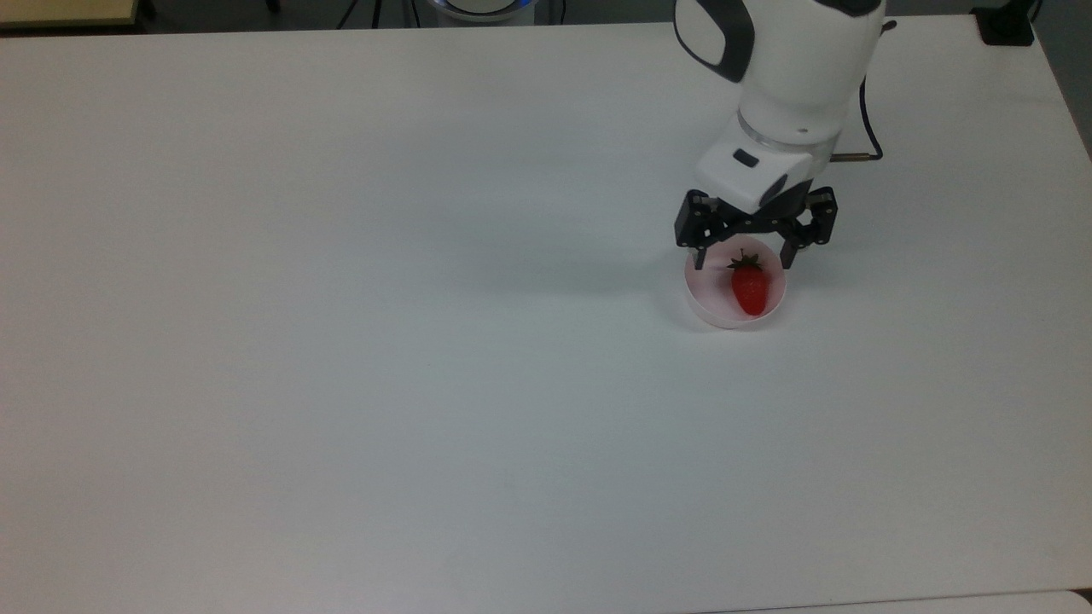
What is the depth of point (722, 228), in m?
0.752
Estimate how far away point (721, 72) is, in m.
0.617
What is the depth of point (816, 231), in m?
0.758
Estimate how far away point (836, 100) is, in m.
0.574
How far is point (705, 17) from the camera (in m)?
0.592
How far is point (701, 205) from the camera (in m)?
0.729
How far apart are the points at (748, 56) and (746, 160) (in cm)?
8.2
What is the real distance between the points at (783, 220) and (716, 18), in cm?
23.0
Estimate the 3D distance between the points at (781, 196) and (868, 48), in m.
0.159
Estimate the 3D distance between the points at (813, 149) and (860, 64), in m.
0.082
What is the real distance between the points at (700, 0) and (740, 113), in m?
0.099
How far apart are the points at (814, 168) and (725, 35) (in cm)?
13.9
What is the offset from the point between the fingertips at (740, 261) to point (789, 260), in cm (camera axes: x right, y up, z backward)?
4.6, 0.0, 1.9
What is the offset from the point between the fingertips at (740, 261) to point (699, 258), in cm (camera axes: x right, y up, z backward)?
-4.9, 0.1, 2.3
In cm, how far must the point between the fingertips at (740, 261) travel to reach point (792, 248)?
5.8
